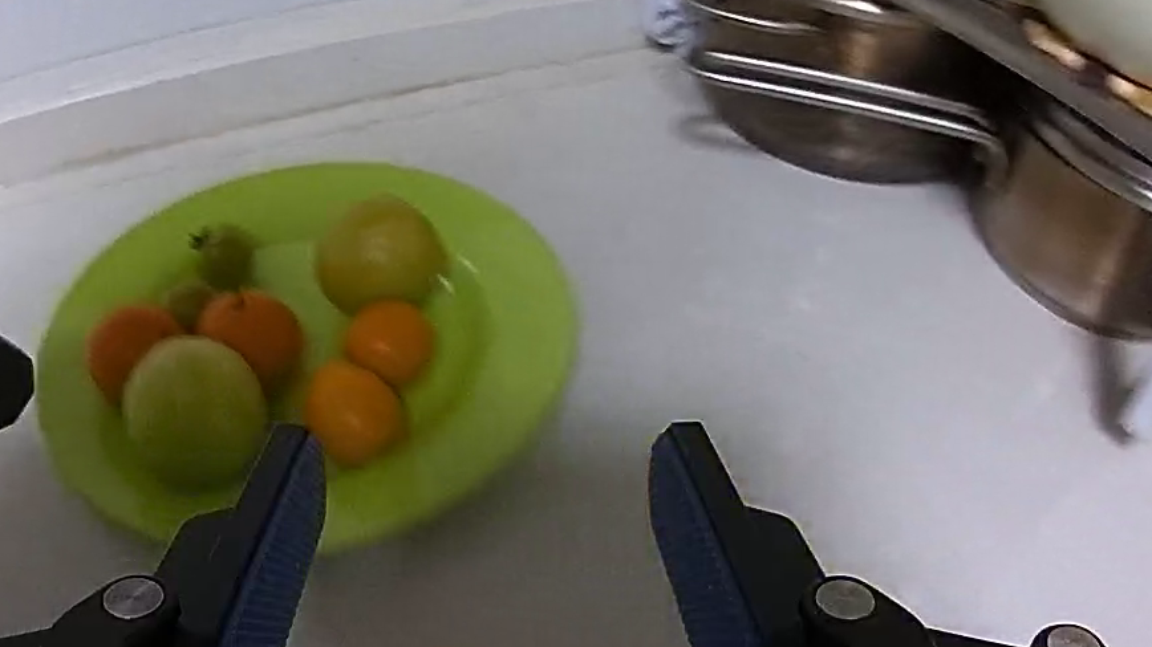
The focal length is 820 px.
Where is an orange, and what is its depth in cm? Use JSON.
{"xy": [353, 407], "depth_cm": 26.3}
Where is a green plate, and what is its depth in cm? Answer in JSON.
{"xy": [501, 312], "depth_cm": 32.4}
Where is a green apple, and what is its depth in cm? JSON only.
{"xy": [191, 401], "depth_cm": 24.5}
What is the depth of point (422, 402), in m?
0.30
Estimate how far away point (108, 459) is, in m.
0.26
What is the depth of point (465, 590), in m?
0.24
